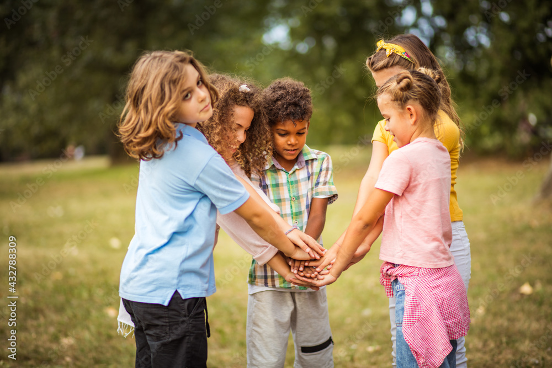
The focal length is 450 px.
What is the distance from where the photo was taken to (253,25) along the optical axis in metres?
17.3

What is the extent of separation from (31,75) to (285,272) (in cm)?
1309

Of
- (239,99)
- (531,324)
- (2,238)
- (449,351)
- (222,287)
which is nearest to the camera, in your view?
(449,351)

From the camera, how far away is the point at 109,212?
866 centimetres

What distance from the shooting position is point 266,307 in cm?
227

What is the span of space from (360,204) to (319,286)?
455 mm

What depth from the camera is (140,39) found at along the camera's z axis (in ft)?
45.5

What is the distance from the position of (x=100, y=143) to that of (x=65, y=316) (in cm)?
3030

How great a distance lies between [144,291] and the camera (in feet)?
5.72

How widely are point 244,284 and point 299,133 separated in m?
3.13

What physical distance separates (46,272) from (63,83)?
37.5 ft

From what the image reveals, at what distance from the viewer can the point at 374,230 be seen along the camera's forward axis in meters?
2.23

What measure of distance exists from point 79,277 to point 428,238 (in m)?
4.25

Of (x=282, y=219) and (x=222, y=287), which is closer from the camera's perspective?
(x=282, y=219)

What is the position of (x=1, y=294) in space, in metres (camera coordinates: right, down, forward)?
(-2.63, 1.06, 4.32)

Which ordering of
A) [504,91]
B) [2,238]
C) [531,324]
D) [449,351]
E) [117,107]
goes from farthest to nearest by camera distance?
1. [117,107]
2. [504,91]
3. [2,238]
4. [531,324]
5. [449,351]

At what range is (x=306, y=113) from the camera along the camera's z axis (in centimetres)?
227

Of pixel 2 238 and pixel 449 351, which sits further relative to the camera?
pixel 2 238

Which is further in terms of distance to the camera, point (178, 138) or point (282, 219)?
point (282, 219)

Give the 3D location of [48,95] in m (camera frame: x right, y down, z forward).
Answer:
(-7.35, -2.88, 14.59)

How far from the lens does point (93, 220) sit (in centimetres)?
795

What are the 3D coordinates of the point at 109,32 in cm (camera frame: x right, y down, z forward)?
(-491, -448, 1330)

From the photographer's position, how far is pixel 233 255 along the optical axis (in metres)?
5.97
